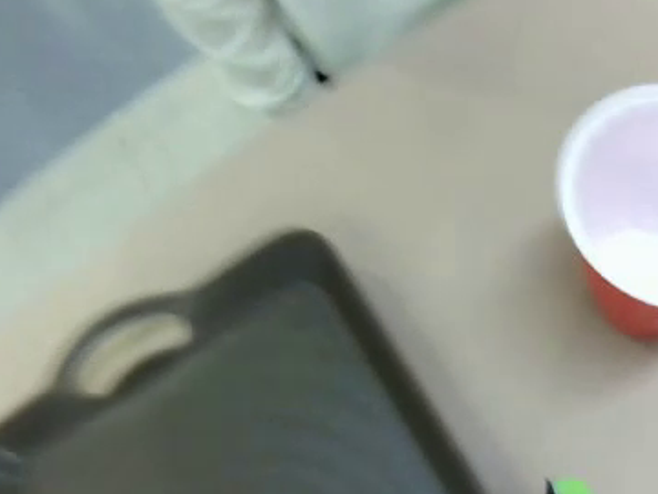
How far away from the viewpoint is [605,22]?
39.7 centimetres

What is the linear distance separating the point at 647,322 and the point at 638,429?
0.07m

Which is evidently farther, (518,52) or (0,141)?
(0,141)

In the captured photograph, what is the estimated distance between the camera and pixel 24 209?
56.52 inches

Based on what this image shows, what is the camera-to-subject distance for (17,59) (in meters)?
1.64

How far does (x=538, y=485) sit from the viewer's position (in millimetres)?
305

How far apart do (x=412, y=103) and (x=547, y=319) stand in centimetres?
15.2

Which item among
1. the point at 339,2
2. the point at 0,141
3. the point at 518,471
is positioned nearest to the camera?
the point at 518,471

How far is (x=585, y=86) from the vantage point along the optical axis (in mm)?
382

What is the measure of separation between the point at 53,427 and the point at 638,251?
13.56 inches

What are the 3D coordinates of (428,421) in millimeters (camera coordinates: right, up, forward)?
(49, -85, 314)

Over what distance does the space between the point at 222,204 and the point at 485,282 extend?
16.1 cm

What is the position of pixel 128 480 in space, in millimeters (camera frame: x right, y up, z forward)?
(-112, -130, 343)

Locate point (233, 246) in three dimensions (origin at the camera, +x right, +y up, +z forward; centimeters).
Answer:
(-5.6, 0.1, 38.2)

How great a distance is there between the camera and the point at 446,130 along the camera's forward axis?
1.261 ft

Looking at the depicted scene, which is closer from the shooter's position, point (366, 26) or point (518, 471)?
point (518, 471)

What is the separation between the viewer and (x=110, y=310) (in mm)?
384

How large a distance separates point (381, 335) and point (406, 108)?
0.472ft

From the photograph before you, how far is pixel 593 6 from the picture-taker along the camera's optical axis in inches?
15.85

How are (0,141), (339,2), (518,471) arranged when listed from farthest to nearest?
(0,141), (339,2), (518,471)

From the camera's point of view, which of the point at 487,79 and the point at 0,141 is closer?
the point at 487,79

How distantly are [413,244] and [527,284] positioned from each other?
66mm

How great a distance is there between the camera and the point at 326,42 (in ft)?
1.51
